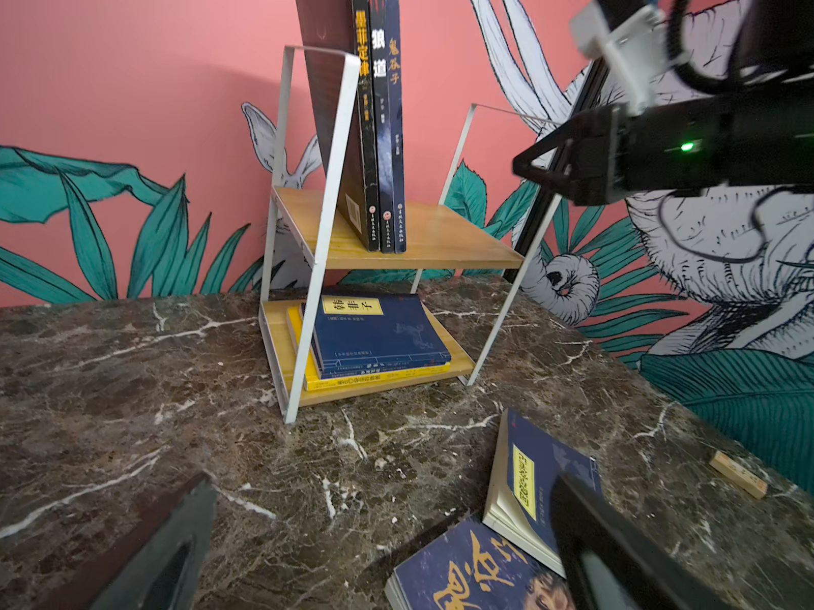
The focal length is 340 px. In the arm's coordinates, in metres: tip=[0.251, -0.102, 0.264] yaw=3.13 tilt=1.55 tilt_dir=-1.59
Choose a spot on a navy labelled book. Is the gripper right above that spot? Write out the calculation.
Navy labelled book: at (374, 333)
Spot straight below the gripper: below the picture
Gap right in the picture: about 0.036 m
Gap up in the picture: about 0.335 m
Picture right, in the arm's axes = (cos(yaw), sin(yaw)) = (cos(3.13), sin(3.13)) = (-1.000, 0.012)
Picture up, in the arm's axes = (-sin(yaw), cos(yaw)) = (-0.012, -1.000)
Move = gap right * picture right + gap up * picture up = 0.036 * (-1.000, 0.012) + 0.335 * (-0.012, -1.000) = (-0.040, -0.335) m
New position = tip + move = (0.251, -0.102) + (-0.040, -0.335) = (0.211, -0.437) m
Distance to move = sqrt((-0.040)^2 + (-0.335)^2) = 0.337 m
Lined up (within 0.02 m)? 0.337 >= 0.02, so no
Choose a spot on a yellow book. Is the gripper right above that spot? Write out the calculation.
Yellow book: at (313, 382)
Spot straight below the gripper: below the picture
Gap right in the picture: about -0.032 m
Gap up in the picture: about 0.258 m
Picture right, in the arm's axes = (cos(yaw), sin(yaw)) = (cos(3.13), sin(3.13)) = (-1.000, 0.012)
Picture up, in the arm's axes = (-sin(yaw), cos(yaw)) = (-0.012, -1.000)
Move = gap right * picture right + gap up * picture up = -0.032 * (-1.000, 0.012) + 0.258 * (-0.012, -1.000) = (0.029, -0.258) m
New position = tip + move = (0.251, -0.102) + (0.029, -0.258) = (0.280, -0.360) m
Distance to move = sqrt(0.029^2 + (-0.258)^2) = 0.260 m
Lined up (within 0.02 m)? 0.260 >= 0.02, so no
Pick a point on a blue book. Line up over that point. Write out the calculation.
Blue book: at (468, 570)
Spot straight below the gripper: below the picture
Gap right in the picture: about 0.136 m
Gap up in the picture: about 0.104 m
Picture right, in the arm's axes = (cos(yaw), sin(yaw)) = (cos(3.13), sin(3.13)) = (-1.000, 0.012)
Picture up, in the arm's axes = (-sin(yaw), cos(yaw)) = (-0.012, -1.000)
Move = gap right * picture right + gap up * picture up = 0.136 * (-1.000, 0.012) + 0.104 * (-0.012, -1.000) = (-0.137, -0.102) m
New position = tip + move = (0.251, -0.102) + (-0.137, -0.102) = (0.114, -0.204) m
Distance to move = sqrt((-0.137)^2 + (-0.102)^2) = 0.171 m
Lined up before moving (within 0.02 m)? 0.171 >= 0.02, so no
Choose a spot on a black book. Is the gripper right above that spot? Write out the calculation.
Black book: at (336, 32)
Spot straight below the gripper: below the picture
Gap right in the picture: about -0.056 m
Gap up in the picture: about 0.276 m
Picture right, in the arm's axes = (cos(yaw), sin(yaw)) = (cos(3.13), sin(3.13)) = (-1.000, 0.012)
Picture up, in the arm's axes = (-sin(yaw), cos(yaw)) = (-0.012, -1.000)
Move = gap right * picture right + gap up * picture up = -0.056 * (-1.000, 0.012) + 0.276 * (-0.012, -1.000) = (0.053, -0.277) m
New position = tip + move = (0.251, -0.102) + (0.053, -0.277) = (0.304, -0.379) m
Distance to move = sqrt(0.053^2 + (-0.277)^2) = 0.282 m
Lined up (within 0.02 m)? 0.282 >= 0.02, so no
